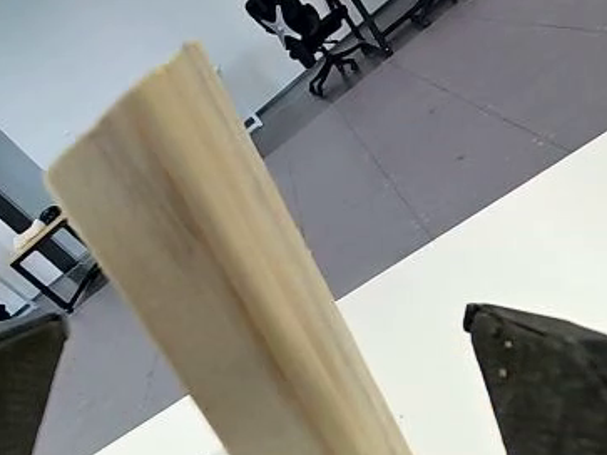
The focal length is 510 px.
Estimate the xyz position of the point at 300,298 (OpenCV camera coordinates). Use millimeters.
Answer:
(-1, 11, 79)

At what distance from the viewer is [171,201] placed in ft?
0.228

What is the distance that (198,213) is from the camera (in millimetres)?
70

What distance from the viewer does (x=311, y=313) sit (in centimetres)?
8.0

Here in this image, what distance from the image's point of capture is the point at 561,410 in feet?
0.232

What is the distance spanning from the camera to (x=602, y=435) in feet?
0.205

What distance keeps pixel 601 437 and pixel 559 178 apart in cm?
35.1

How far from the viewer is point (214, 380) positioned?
0.256 feet

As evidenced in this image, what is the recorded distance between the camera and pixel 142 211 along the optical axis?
0.071 metres

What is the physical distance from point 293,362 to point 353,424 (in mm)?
16

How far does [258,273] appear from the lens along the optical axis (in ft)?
0.242

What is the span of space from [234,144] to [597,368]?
0.058m

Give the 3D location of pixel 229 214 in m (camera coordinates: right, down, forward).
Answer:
(-0.011, -0.002, 0.072)

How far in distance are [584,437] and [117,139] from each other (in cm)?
7.3

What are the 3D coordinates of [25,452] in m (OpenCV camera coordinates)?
(-0.046, 0.037, 0.079)

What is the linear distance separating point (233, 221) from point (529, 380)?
5.1 centimetres

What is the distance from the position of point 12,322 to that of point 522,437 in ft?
0.283

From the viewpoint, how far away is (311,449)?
0.259 ft
